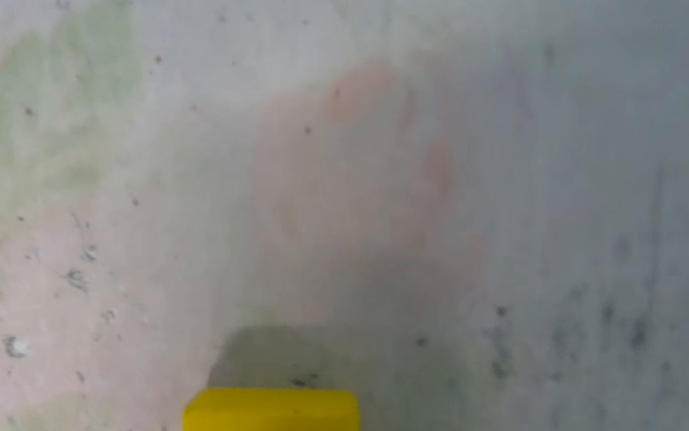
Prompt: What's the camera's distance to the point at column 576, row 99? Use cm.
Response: 9.7 cm

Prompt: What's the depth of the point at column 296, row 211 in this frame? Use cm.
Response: 9.5 cm

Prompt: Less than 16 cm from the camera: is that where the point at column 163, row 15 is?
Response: Yes

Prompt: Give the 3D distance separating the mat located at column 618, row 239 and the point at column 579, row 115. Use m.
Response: 0.021 m

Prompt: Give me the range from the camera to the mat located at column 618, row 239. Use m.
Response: 0.096 m

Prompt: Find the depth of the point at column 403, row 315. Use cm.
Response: 9.4 cm

